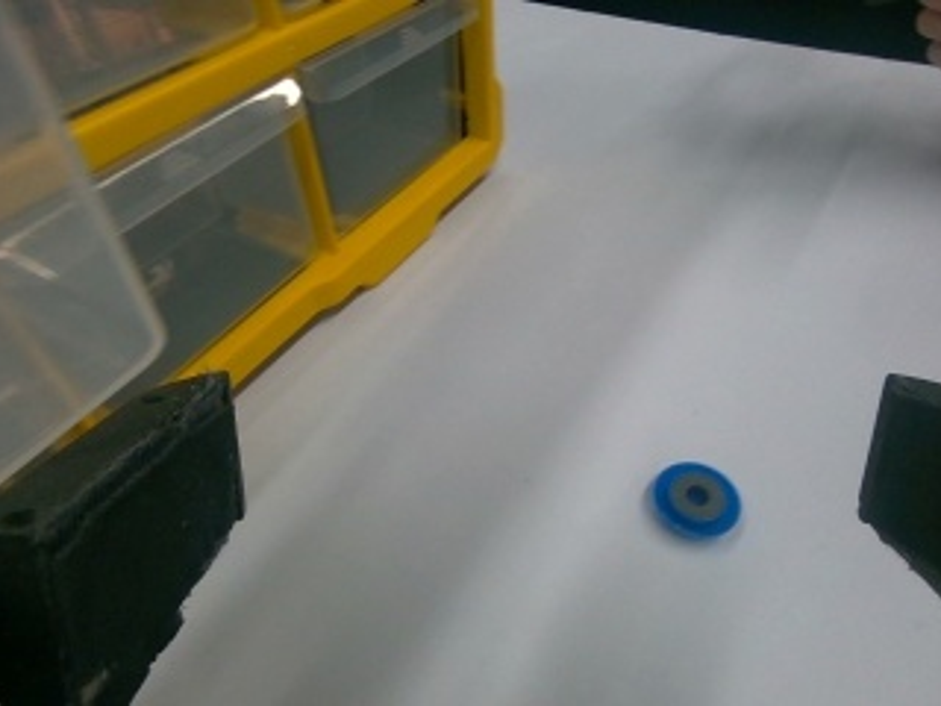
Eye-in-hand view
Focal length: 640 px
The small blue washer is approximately 2.9cm in width.
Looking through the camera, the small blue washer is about 21.9cm away.
